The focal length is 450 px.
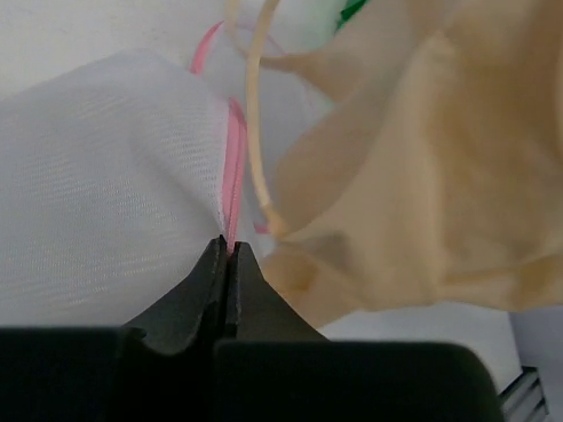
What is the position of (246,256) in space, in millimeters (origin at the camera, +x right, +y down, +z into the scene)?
(-10, 13, 127)

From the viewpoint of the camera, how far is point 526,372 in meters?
0.713

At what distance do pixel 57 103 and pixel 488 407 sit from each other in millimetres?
276

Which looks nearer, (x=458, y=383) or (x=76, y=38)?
(x=458, y=383)

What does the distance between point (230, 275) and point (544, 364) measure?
0.767m

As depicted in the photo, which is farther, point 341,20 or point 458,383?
point 341,20

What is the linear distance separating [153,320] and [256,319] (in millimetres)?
19

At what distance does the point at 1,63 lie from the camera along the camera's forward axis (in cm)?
23.0

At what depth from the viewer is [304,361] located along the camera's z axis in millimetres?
33

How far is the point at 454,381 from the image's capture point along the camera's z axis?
0.033 metres

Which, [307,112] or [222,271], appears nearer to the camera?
[222,271]

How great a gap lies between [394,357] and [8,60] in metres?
0.272

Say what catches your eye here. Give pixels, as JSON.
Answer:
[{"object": "bag", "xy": [69, 216]}, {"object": "bra", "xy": [458, 137]}]

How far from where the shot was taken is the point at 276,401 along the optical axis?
3.1 cm

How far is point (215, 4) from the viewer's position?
36.3cm

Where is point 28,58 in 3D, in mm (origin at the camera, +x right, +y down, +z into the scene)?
(-144, -87, 241)

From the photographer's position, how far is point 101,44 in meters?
0.278

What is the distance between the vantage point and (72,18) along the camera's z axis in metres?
0.266
